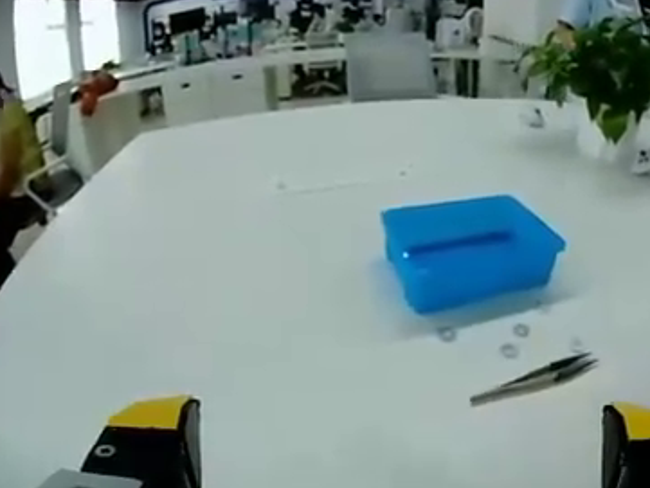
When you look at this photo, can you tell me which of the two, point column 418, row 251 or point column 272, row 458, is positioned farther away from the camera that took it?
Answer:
point column 418, row 251
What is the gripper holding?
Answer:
Nothing
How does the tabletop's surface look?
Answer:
Plain white and smooth
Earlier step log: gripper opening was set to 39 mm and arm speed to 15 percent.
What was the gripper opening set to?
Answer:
The gripper opening was set to 39 mm.
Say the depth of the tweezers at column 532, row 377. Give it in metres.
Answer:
around 0.265m
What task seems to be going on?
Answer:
Probably sorting small rings with tweezers
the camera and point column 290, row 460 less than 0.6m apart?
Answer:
yes
